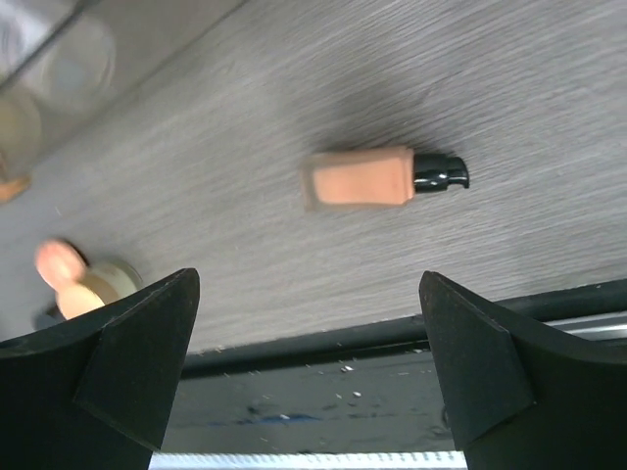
In terms of actual size, which is smaller: the black cap at (436, 170) or the tan foundation bottle?
(A) the tan foundation bottle
(B) the black cap
Answer: (B)
In camera-relative terms, what left/right, up/down and forward/back movement carries the black cap at (436, 170) to the position of the tan foundation bottle at (377, 176)?
(A) 0.032 m to the left / 0.002 m down / 0.006 m forward
(B) 0.032 m to the right / 0.002 m down / 0.006 m forward
Answer: (A)
